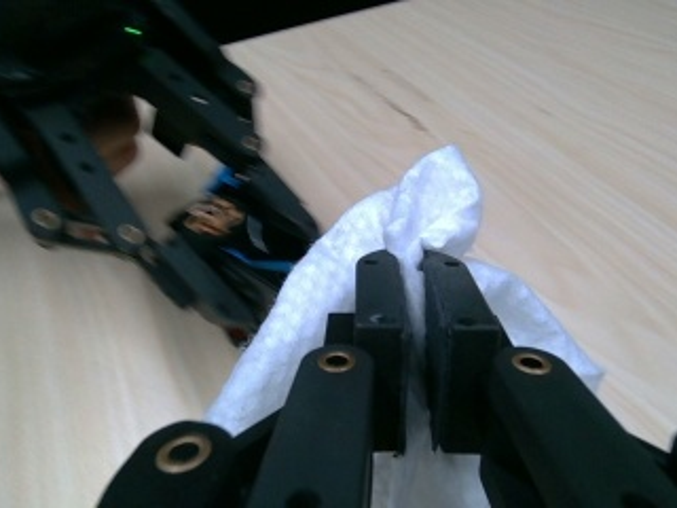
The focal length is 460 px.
> Tell me the distance from the camera to the surface at [1, 352]. Give it in inches. Reply in plain English.
The depth of the surface at [1, 352] is 7.8 inches.
> Tell me the distance from the camera to the crumpled white wipe located at [422, 212]. Give it in inches. Reply in plain English.
The z-distance from the camera to the crumpled white wipe located at [422, 212] is 4.5 inches.
> Distance, the crumpled white wipe located at [422, 212] to the surface at [356, 307] (inches)? Reply in plain English.
The segment joining the crumpled white wipe located at [422, 212] and the surface at [356, 307] has a length of 1.8 inches.
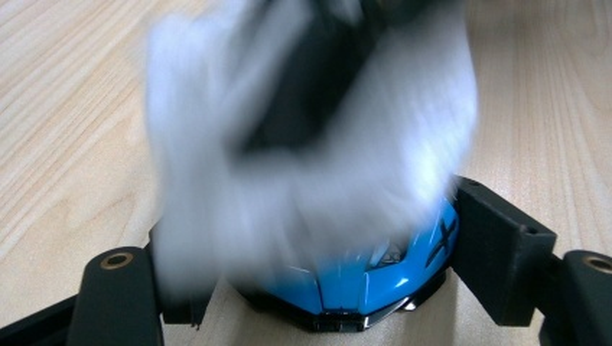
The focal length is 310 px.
> Tell me the distance from the camera to the small shiny blue toy car located at [361, 283]. Give it in inches. Reply in plain English.
The depth of the small shiny blue toy car located at [361, 283] is 2.8 inches.
> Tell me the distance from the camera to the surface at [260, 325]. Give it in inches. Reply in plain English.
The z-distance from the camera to the surface at [260, 325] is 3.6 inches.
> Distance, the surface at [286, 134] to the small shiny blue toy car located at [361, 283] (inches)? Reply in plain English.
The segment joining the surface at [286, 134] and the small shiny blue toy car located at [361, 283] has a length of 1.5 inches.
